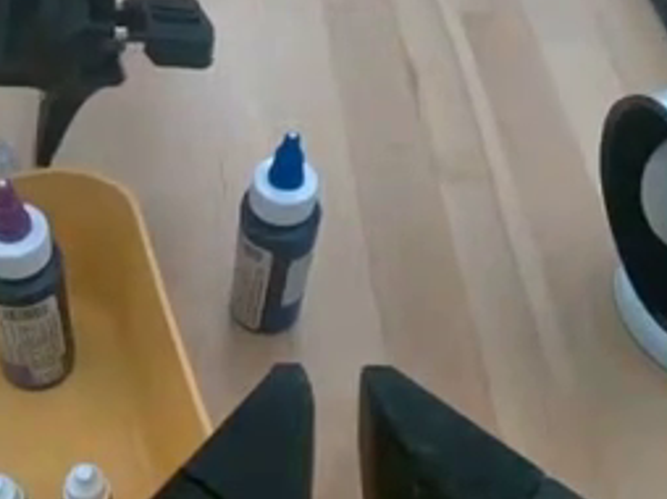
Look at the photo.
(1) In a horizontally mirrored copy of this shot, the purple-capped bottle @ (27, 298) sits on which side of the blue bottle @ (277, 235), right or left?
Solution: right
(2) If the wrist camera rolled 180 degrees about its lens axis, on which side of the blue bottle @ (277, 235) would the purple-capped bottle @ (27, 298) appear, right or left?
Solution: right
